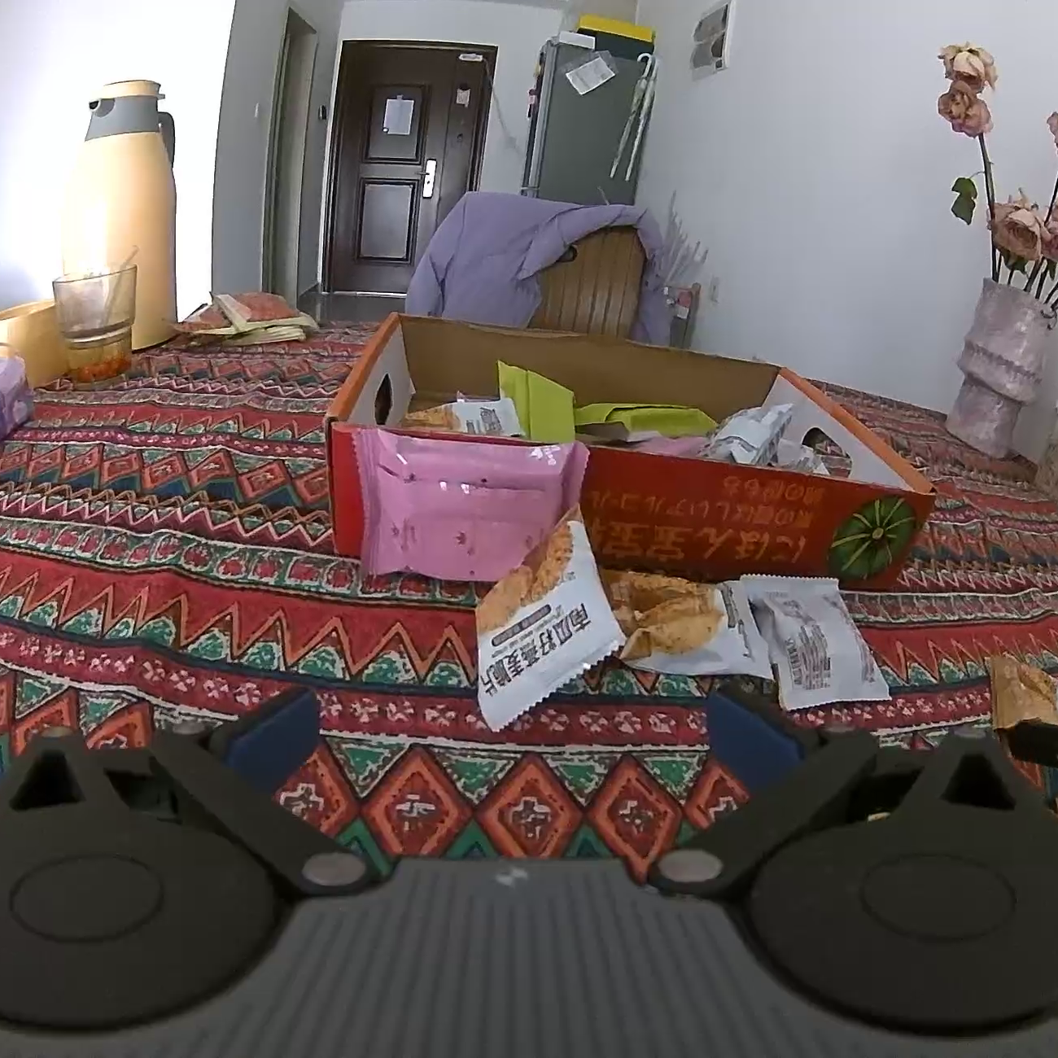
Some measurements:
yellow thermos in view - true
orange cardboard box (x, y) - (757, 522)
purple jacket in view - true
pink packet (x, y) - (468, 513)
